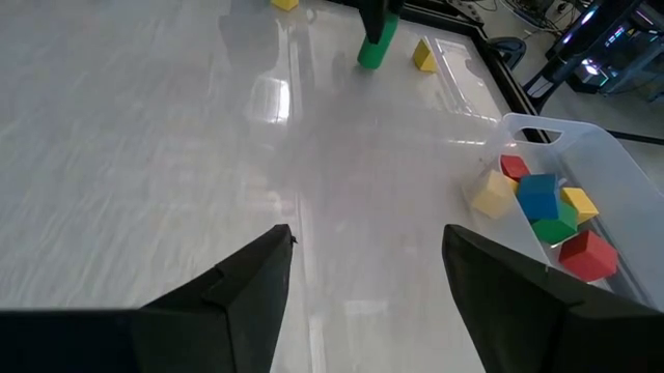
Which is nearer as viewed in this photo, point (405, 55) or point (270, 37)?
point (270, 37)

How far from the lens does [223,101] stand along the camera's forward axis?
0.33m

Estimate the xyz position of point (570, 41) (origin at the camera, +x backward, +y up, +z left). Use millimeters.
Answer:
(-1895, 821, -1353)

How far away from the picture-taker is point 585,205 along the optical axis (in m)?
0.34

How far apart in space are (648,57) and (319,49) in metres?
3.14

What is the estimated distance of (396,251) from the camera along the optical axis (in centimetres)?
28.7

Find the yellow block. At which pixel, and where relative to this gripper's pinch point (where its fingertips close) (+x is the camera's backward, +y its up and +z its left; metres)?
(423,54), offset (-0.348, 0.198, -0.115)

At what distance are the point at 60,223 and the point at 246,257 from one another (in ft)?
0.71

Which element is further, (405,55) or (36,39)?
(405,55)

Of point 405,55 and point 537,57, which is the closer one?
point 405,55

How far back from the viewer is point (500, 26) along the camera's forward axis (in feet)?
9.49

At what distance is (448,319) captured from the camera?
0.868 feet

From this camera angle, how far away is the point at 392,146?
36.2 cm

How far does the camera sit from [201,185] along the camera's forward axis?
27.0cm

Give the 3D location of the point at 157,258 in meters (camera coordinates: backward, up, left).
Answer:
(-0.228, -0.049, 0.118)

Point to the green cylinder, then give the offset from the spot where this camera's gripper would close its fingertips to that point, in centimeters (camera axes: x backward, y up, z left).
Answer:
[376,47], offset (-29.3, 18.5, -4.3)

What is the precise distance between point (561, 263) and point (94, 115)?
441 millimetres

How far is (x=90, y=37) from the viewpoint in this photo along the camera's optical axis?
0.33 meters

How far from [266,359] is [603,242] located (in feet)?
1.15
